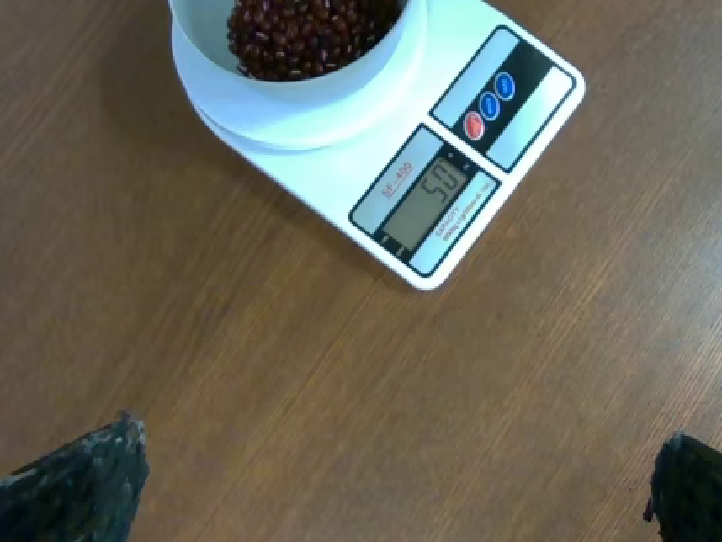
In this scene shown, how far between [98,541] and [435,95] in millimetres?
269

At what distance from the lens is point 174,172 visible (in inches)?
13.54

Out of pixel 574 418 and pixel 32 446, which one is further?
pixel 32 446

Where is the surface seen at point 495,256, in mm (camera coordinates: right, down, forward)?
(76, -8, 304)

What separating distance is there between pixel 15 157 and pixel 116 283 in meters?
0.11

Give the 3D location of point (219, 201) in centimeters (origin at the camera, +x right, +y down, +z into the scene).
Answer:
(-8.4, -4.2, 33.6)

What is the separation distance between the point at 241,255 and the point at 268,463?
0.391 ft

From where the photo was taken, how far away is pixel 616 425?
0.28 m

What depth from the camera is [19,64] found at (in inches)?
14.75

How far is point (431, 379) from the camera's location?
11.79 inches

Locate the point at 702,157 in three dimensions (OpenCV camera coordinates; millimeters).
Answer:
(195, -65, 294)

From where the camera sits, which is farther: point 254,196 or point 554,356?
point 254,196

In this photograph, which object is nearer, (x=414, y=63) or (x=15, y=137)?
(x=414, y=63)

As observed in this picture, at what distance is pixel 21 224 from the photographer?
35.5cm

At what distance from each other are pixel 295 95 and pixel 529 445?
0.22 meters

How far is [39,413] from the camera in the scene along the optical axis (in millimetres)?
333

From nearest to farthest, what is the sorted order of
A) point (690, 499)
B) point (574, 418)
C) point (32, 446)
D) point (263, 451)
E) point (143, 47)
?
point (690, 499)
point (574, 418)
point (263, 451)
point (32, 446)
point (143, 47)

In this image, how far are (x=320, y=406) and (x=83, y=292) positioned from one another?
160mm

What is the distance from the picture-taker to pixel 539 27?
321 mm

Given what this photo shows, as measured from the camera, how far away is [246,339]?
0.32 metres

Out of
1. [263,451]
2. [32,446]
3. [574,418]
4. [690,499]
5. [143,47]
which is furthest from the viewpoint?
[143,47]

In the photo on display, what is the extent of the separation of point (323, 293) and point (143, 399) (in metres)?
0.12

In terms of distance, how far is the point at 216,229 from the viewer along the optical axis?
0.33m
